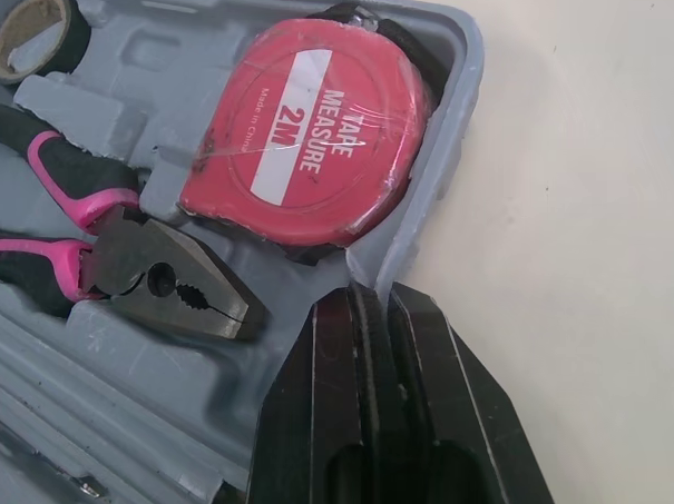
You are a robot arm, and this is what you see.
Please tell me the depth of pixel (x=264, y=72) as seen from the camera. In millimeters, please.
109 mm
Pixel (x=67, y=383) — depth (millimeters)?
117 mm
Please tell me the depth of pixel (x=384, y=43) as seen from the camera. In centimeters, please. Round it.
10 cm
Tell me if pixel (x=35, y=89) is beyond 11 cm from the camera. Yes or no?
Yes
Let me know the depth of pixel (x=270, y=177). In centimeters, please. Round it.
10 cm
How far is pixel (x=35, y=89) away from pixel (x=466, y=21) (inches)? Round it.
6 in
